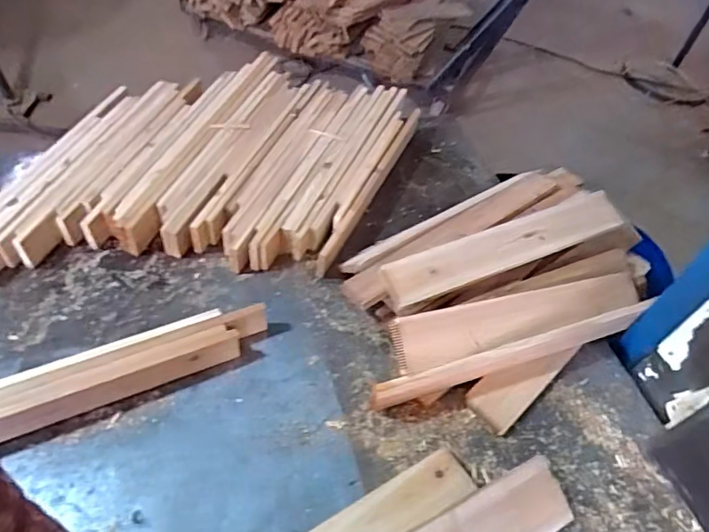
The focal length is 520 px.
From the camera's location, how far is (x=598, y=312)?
828 mm

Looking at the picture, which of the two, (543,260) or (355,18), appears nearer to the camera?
(543,260)

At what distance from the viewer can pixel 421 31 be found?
1999mm

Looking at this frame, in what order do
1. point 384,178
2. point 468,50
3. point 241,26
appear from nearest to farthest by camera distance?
point 384,178 < point 468,50 < point 241,26

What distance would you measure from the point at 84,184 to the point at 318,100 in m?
0.50

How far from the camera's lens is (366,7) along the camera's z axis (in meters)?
2.07

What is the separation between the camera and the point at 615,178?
2.08 m

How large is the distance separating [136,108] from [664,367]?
1.06 metres

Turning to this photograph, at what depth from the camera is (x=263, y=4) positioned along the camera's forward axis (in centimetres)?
216.5

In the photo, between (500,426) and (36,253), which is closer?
(500,426)

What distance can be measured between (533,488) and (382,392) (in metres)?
0.23

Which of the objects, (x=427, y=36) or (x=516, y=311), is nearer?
(x=516, y=311)

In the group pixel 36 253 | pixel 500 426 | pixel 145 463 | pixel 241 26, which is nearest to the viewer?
pixel 145 463

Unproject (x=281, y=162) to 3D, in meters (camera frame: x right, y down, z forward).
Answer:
(-0.143, -0.204, 1.020)

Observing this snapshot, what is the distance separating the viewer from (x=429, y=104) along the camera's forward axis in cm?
215.4

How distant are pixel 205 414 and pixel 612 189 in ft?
6.13

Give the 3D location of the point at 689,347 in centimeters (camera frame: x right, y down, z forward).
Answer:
(48.5, 11.8, 75.1)

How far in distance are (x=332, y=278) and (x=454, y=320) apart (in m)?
0.25

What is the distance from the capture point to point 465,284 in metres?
0.83

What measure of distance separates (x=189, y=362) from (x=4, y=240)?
1.206 feet

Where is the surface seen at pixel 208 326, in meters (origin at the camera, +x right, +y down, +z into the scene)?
(-0.214, 0.090, 0.762)

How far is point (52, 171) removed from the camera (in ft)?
3.10

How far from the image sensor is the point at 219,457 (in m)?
0.72
